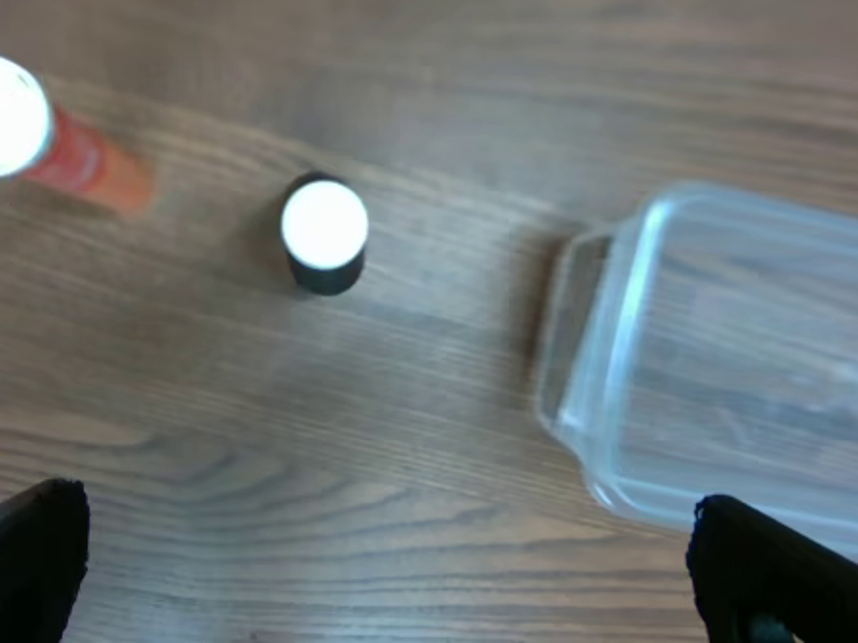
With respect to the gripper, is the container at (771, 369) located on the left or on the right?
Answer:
Right.
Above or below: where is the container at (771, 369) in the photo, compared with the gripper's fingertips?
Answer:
Above.
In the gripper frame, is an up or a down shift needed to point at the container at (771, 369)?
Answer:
Down.
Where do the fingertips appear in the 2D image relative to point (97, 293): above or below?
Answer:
Below.
